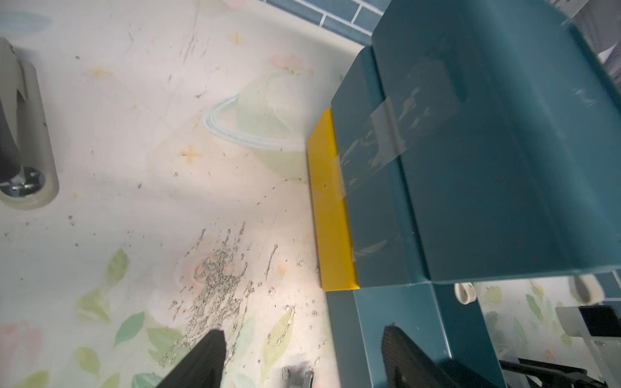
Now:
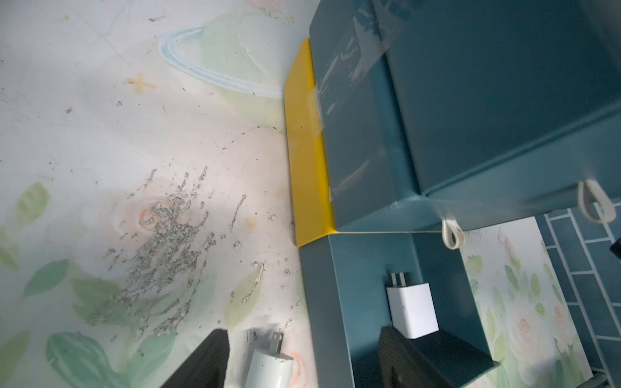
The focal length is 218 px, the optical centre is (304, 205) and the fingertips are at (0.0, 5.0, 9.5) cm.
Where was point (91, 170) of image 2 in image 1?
[157, 234]
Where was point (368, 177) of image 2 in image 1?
[386, 253]
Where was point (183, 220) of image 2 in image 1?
[228, 272]
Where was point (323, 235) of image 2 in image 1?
[348, 289]
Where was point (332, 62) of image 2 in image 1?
[353, 143]
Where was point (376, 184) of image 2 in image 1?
[394, 263]
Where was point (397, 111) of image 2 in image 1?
[410, 207]
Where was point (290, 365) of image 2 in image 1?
out of view
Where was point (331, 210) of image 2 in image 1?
[354, 270]
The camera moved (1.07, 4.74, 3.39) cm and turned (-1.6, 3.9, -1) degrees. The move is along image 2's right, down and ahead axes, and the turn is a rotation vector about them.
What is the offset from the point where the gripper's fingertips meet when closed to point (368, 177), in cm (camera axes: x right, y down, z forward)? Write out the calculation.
Same point in image 1: (386, 253)
Lens distortion: small
Without the rotation = (386, 253) rotated by (1.6, -3.9, 1) degrees = (368, 247)
Disparity in y = 247 - 177 = 70 px
Pixels from centre = 247 - 205 = 42 px
Depth = (focal length * move down - pixels from centre * move ahead) / disparity = (218 * 4.74 - 42 * 3.39) / 70 = (1033.32 - 142.38) / 70 = 890.94 / 70 = 12.7 cm
Right of the camera = (x - centre x) * depth / focal length = (368 - 304) * 12.7 / 218 = 3.7 cm
Down from the camera = (y - centre y) * depth / focal length = (177 - 205) * 12.7 / 218 = -1.6 cm
Offset = (right, down, depth) - fingertips = (3.7, -1.6, 12.7) - (0.0, 5.0, 9.5) = (3.7, -6.6, 3.2) cm
Would closing now pinch that exact spot? no
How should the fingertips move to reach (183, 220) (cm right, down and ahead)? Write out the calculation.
Same point in image 1: (228, 272)
Lens distortion: small, but non-square pixels can throw off triangulation
Depth ≈ 20.0 cm
Right of the camera = (x - centre x) * depth / focal length = (183 - 304) * 20.0 / 218 = -11.1 cm
Down from the camera = (y - centre y) * depth / focal length = (220 - 205) * 20.0 / 218 = 1.4 cm
Offset = (right, down, depth) - fingertips = (-11.1, 1.4, 20.0) - (0.0, 5.0, 9.5) = (-11.1, -3.6, 10.5) cm
Would closing now pinch that exact spot? no
